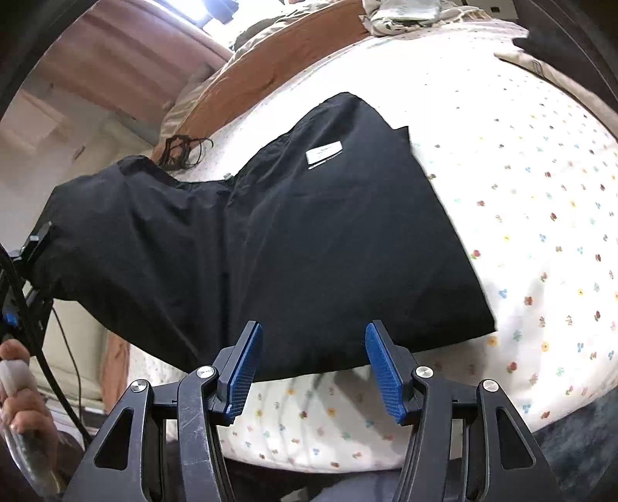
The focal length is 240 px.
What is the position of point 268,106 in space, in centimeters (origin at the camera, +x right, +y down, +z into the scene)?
(-12.2, -43.9, 54.5)

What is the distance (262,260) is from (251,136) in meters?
0.433

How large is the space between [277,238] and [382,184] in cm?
10.7

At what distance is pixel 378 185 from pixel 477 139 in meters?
0.124

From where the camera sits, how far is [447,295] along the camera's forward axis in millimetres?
124

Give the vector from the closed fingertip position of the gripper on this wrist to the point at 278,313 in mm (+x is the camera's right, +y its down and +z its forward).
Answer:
(-29, 2, 62)

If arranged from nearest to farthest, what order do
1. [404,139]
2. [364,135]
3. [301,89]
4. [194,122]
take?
[404,139] < [364,135] < [301,89] < [194,122]

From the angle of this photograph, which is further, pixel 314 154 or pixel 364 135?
pixel 314 154

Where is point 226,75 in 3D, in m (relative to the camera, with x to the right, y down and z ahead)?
(-0.310, -0.678, 0.610)

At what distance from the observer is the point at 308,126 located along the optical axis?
27.0 centimetres

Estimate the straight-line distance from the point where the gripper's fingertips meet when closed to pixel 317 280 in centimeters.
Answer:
6.0

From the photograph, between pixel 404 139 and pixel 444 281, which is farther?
pixel 404 139

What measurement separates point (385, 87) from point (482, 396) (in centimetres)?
40.2

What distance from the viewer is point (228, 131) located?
663mm

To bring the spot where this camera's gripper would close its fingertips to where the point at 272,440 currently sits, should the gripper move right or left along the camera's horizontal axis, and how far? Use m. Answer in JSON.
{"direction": "left", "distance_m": 0.038}

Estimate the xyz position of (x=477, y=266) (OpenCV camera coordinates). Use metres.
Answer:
(0.114, 0.000, 0.139)

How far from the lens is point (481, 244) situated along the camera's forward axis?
142 millimetres

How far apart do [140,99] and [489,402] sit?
2016mm

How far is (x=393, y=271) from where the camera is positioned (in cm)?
14.8

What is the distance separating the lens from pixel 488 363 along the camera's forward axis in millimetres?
112

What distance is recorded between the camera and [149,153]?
1.280m

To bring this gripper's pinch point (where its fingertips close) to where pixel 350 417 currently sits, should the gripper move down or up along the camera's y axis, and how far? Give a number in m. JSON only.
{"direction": "down", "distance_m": 0.075}

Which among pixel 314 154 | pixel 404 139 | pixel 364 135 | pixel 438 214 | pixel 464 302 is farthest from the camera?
pixel 314 154

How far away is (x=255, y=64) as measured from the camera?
0.575 metres

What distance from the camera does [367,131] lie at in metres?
0.214

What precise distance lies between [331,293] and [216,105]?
2.736 feet
